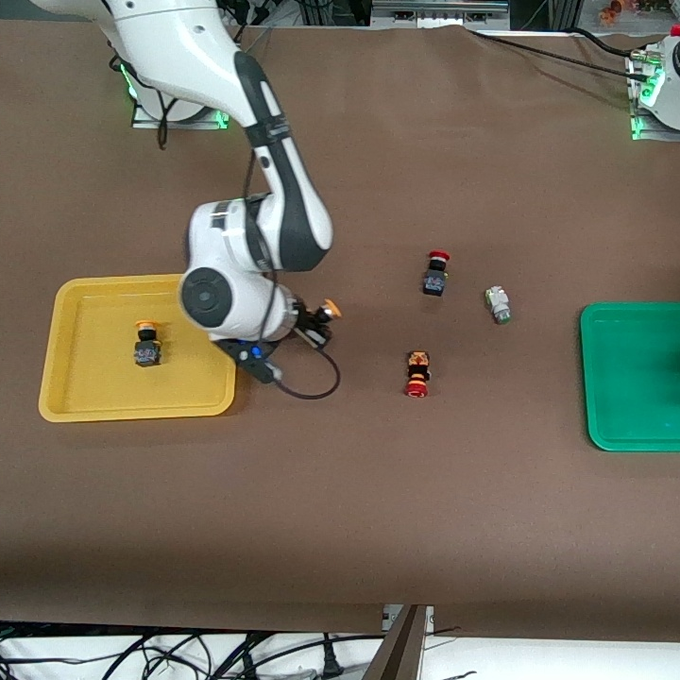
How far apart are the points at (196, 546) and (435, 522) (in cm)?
38.8
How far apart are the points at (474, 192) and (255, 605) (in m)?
0.829
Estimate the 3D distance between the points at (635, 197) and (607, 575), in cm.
69.6
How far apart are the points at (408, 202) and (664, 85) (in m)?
0.547
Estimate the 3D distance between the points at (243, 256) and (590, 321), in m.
0.633
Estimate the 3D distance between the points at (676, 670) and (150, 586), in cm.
83.1
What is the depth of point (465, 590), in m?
0.976
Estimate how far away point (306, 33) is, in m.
1.326
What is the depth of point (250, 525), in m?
1.003
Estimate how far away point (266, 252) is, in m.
0.755
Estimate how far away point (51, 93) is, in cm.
128.2
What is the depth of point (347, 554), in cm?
99.1
